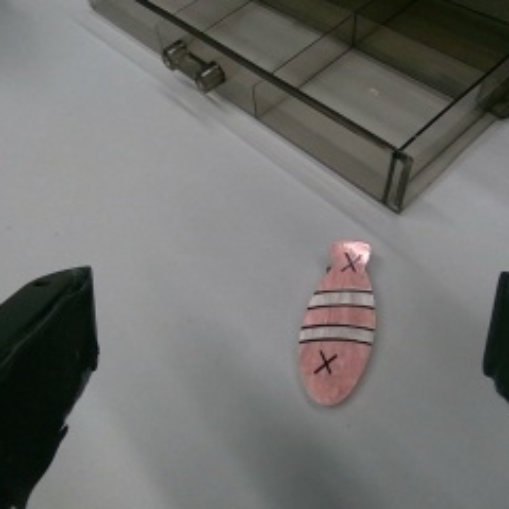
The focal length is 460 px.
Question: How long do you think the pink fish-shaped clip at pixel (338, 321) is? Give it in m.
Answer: 0.055 meters

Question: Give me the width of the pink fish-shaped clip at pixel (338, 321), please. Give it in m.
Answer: 0.023 meters

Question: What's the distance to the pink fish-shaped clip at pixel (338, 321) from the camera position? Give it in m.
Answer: 0.152 meters

